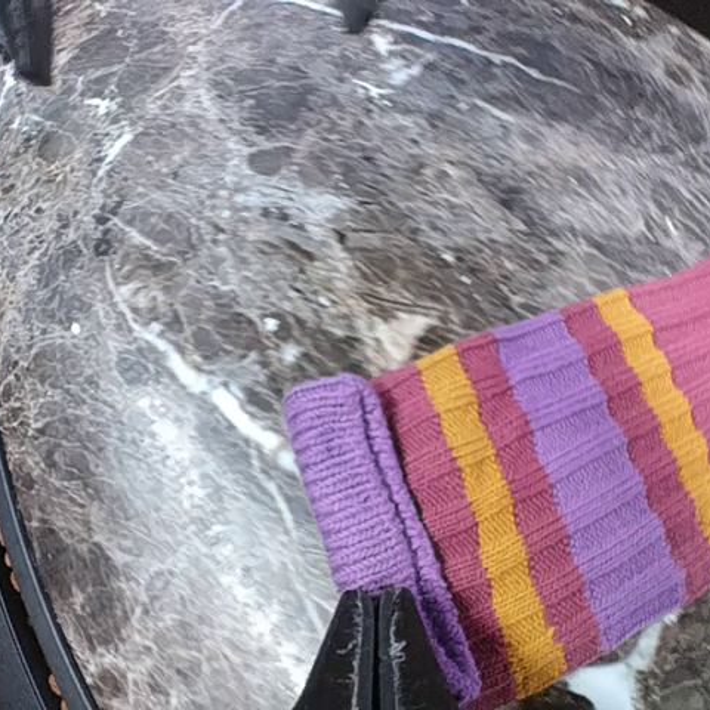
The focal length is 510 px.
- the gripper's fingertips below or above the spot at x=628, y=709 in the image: above
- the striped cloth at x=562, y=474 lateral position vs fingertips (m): 0.041 to the right
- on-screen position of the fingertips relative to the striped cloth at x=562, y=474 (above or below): below
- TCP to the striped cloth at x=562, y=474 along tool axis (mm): 21
